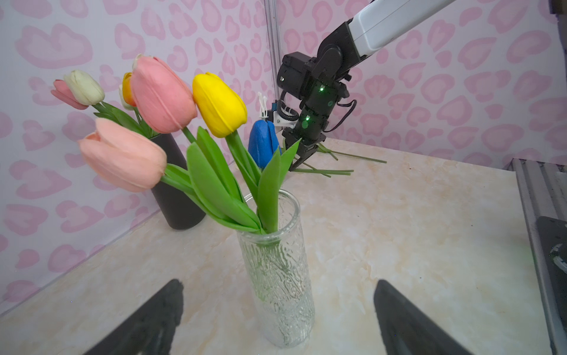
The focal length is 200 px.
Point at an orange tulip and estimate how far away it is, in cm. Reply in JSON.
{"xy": [128, 160], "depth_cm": 11.5}
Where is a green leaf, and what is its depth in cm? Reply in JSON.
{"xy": [268, 186], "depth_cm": 16.3}
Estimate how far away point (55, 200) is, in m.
0.406
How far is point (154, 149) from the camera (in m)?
0.128
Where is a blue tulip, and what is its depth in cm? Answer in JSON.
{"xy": [262, 143], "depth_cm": 18.5}
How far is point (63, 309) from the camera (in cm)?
35.5
